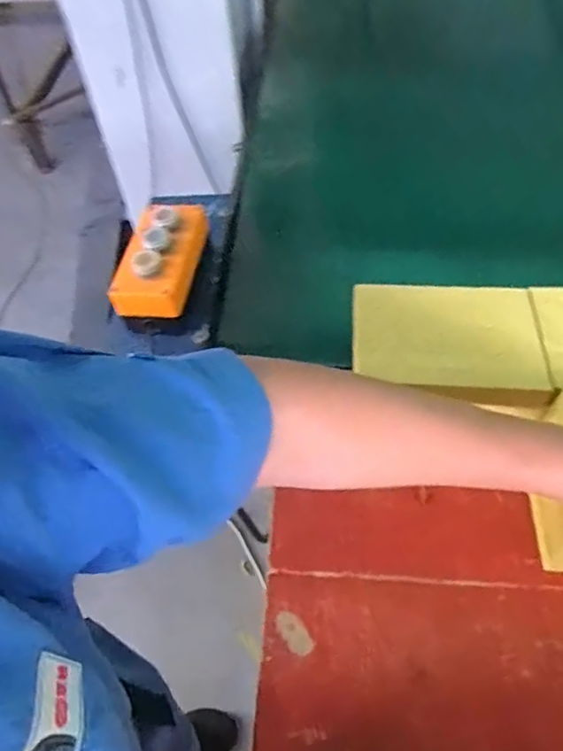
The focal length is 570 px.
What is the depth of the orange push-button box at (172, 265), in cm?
63.0
